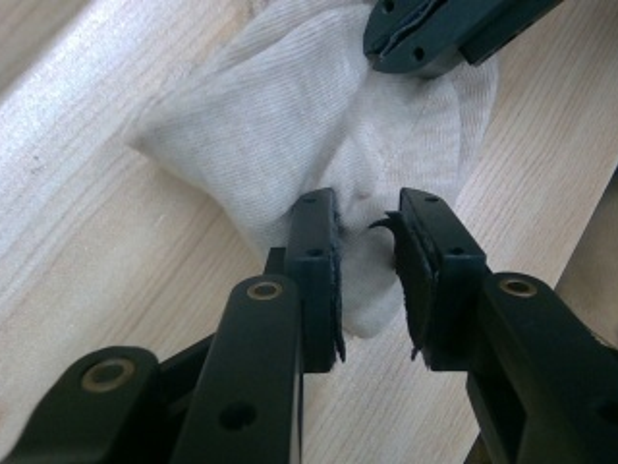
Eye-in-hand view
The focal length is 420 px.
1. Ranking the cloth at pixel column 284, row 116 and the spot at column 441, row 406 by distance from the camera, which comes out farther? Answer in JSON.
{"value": "spot at column 441, row 406"}
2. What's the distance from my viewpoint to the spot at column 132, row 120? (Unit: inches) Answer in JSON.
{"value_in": 4}
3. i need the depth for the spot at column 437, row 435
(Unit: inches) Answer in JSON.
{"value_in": 5}
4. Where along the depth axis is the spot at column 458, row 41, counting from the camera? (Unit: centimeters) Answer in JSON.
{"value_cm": 9}
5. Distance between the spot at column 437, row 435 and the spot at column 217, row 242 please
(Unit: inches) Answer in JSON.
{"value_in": 4}
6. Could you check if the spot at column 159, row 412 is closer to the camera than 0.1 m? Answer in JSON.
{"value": true}
